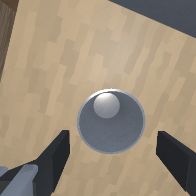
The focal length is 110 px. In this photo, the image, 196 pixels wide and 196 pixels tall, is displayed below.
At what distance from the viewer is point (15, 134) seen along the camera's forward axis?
0.859 feet

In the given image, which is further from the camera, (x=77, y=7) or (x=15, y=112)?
(x=15, y=112)

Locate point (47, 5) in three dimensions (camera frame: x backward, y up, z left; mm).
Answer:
(-219, 175, 95)

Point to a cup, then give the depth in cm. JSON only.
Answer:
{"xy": [111, 121], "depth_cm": 23.1}

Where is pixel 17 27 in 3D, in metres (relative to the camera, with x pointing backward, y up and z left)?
(-0.226, 0.137, 0.155)

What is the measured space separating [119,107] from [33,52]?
0.208 metres

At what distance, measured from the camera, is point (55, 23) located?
0.734 ft

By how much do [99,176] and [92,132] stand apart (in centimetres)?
17.0

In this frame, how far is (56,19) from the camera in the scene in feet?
0.730

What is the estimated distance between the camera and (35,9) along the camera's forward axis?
0.724 feet

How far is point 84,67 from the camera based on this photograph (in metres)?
0.236

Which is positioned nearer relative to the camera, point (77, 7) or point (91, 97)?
point (91, 97)

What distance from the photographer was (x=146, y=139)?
0.849 ft

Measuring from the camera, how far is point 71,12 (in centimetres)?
22.0

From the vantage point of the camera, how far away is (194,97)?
9.51 inches

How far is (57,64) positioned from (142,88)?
7.29 inches

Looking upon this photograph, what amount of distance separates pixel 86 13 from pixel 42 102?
20.0 cm
